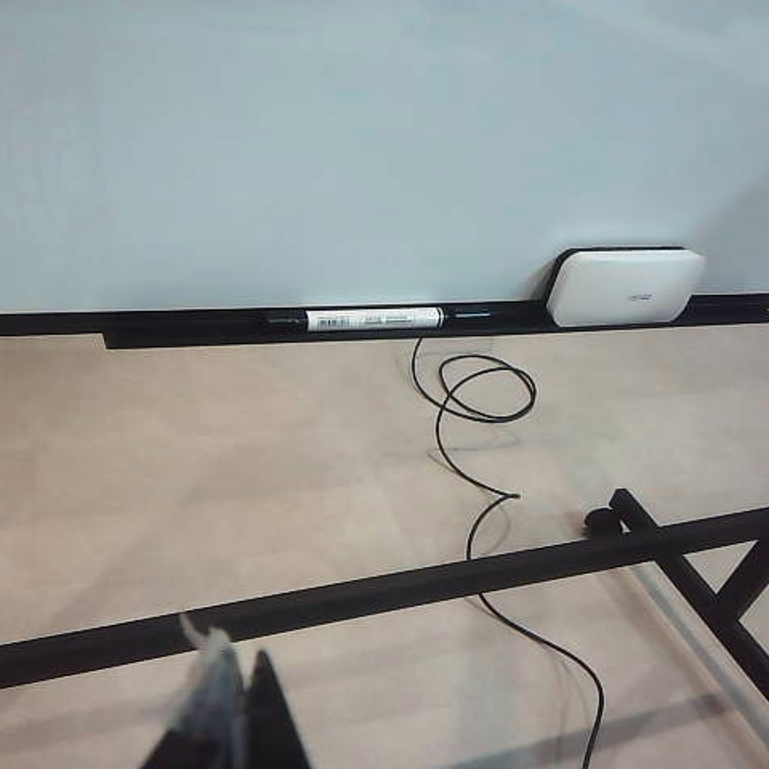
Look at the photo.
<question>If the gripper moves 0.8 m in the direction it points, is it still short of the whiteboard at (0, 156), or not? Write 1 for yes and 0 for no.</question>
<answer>0</answer>
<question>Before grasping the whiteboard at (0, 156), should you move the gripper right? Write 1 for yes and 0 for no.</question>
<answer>0</answer>
